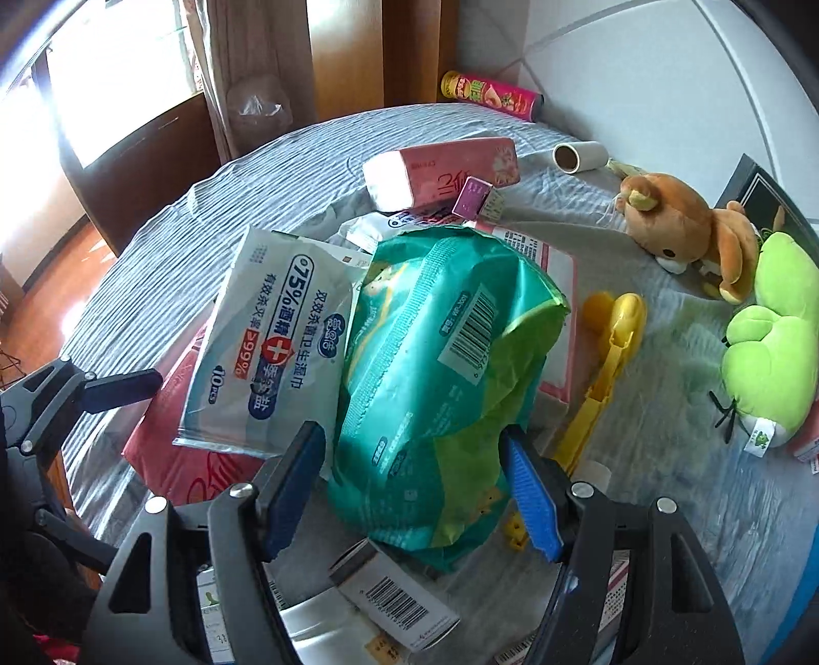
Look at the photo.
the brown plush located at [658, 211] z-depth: 21 centimetres
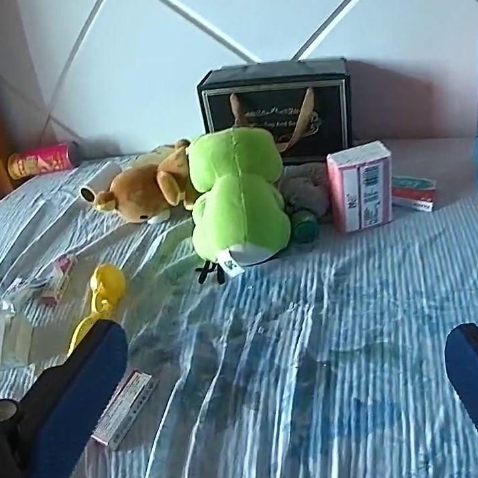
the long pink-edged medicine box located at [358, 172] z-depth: 56 centimetres
